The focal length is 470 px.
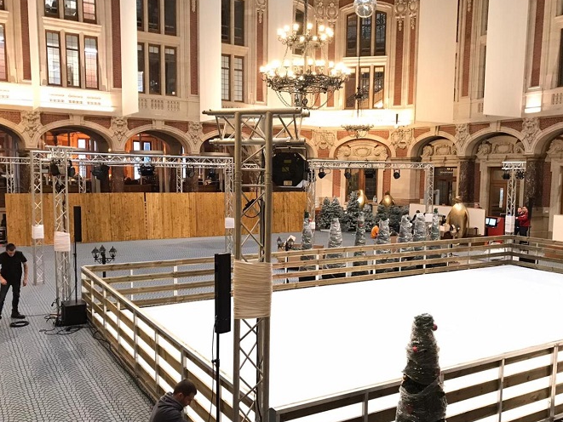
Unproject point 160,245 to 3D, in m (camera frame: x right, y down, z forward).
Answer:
(-4.88, 1.39, 18.89)

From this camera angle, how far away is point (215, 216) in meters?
21.6

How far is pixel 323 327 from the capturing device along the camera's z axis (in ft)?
27.5

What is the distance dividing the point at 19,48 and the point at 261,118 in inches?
781

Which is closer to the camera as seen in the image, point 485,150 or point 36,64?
point 36,64

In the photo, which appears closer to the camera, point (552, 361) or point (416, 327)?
point (416, 327)

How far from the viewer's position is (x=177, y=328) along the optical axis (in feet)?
26.4

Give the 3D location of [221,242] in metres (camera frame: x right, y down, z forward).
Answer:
(-2.52, 1.35, 19.76)

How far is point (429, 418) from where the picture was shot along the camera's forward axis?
402cm

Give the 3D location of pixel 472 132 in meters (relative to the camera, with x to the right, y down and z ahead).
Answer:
(9.75, -4.03, 23.70)

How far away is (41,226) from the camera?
38.6 ft

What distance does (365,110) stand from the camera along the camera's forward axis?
89.5 ft

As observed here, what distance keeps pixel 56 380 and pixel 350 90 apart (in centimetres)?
2450

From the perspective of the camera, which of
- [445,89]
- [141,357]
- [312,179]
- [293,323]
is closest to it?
[141,357]

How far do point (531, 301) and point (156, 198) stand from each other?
14887 millimetres

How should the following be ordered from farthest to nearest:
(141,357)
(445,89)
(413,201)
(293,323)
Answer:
(413,201), (445,89), (293,323), (141,357)

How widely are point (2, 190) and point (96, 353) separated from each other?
53.7ft

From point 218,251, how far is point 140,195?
498 centimetres

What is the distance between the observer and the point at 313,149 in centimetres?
2721

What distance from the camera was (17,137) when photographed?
71.5ft

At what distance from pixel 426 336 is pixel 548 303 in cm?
790

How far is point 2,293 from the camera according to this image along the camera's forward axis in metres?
8.79

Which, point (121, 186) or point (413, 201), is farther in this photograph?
point (413, 201)
